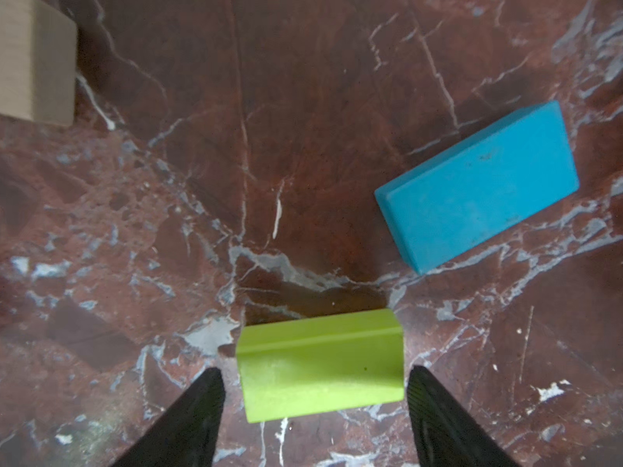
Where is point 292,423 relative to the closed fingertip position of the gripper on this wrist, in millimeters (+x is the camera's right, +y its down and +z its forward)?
(-10, 30, 23)

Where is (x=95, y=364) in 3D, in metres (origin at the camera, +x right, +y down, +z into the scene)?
(-0.086, 0.049, 0.106)

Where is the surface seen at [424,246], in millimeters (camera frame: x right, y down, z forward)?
(39, 4, 89)

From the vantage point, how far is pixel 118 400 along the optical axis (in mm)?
110

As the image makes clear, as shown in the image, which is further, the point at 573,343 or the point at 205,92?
the point at 573,343

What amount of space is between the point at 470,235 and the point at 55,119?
136 millimetres

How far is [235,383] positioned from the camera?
0.368 feet

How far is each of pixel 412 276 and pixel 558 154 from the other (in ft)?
0.20

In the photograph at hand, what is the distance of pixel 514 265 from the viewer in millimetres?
107

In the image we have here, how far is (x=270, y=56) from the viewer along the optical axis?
86mm

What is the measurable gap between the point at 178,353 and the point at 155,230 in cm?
4.8

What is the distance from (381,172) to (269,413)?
9.5 cm

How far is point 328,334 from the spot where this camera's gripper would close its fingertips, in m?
0.02

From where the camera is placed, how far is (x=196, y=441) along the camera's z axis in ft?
0.26

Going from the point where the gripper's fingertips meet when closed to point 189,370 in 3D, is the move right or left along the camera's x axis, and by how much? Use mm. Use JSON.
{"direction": "left", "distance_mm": 52}

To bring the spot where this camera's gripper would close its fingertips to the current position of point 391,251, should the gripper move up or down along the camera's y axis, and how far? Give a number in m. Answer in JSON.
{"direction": "up", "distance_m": 0.043}

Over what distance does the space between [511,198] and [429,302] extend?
47 millimetres

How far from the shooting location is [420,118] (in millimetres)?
93

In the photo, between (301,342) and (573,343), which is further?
(573,343)

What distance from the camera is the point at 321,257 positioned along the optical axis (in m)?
0.10

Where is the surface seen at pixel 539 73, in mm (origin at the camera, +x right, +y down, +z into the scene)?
(81, -53, 91)

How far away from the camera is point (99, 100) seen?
86 millimetres

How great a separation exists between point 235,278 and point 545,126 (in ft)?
0.38

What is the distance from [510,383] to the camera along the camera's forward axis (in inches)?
4.71

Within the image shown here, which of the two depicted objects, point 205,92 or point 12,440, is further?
point 12,440
